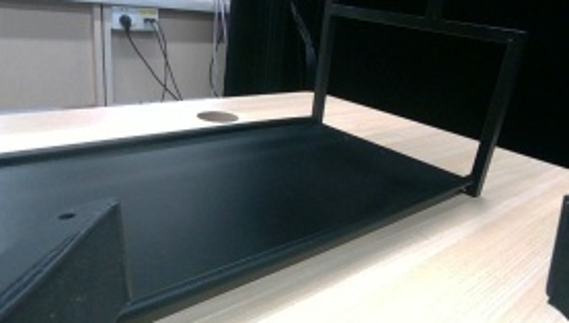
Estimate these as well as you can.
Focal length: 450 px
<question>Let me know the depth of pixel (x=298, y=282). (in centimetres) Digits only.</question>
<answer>25.3</answer>
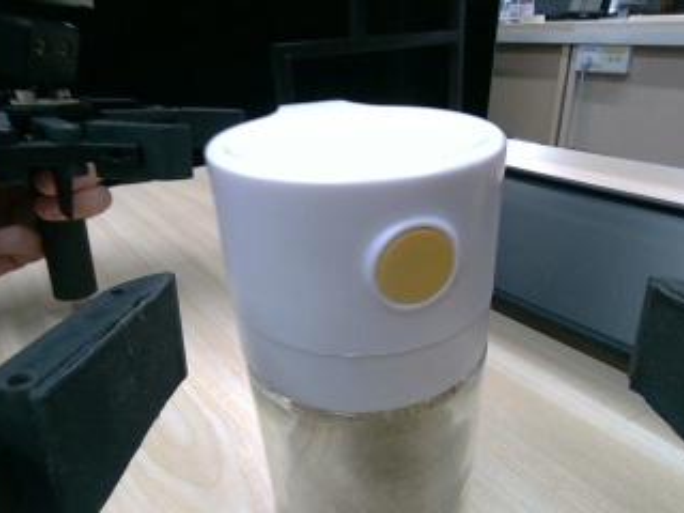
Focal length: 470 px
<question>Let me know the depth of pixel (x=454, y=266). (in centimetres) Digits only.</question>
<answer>6.1</answer>
